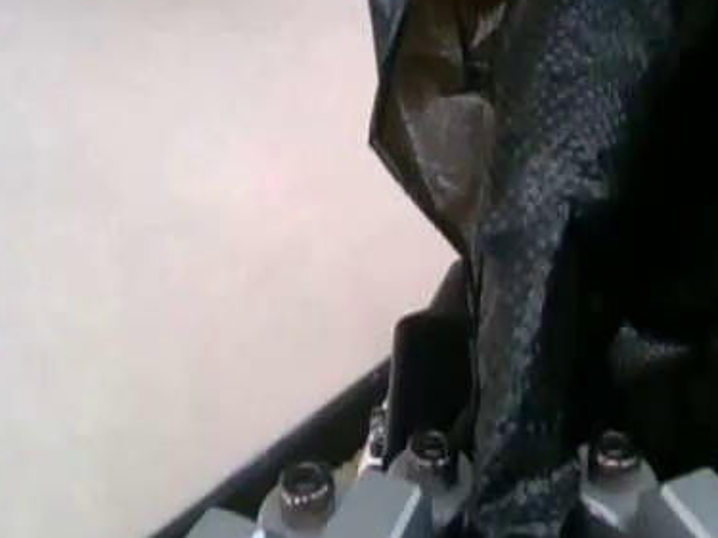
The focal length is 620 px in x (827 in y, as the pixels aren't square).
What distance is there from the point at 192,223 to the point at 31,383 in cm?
12.6

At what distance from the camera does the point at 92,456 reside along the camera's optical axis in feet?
1.484

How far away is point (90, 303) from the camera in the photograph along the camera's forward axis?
41.6cm

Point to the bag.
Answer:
(540, 336)

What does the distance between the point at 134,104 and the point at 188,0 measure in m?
0.056

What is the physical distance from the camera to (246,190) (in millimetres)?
432

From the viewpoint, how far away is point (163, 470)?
0.479m

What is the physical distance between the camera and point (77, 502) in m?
0.460

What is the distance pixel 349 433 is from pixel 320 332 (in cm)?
8.8

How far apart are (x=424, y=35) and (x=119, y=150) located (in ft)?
1.002

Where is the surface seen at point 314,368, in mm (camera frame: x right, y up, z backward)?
(-34, -60, -504)

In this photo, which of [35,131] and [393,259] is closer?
[35,131]

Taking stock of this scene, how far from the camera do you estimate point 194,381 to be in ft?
1.526

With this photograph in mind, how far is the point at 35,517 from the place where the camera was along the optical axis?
0.450 m

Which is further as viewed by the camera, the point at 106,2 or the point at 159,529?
the point at 159,529

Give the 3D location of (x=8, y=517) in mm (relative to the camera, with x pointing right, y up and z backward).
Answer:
(-236, -127, -442)

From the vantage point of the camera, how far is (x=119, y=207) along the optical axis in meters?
0.403
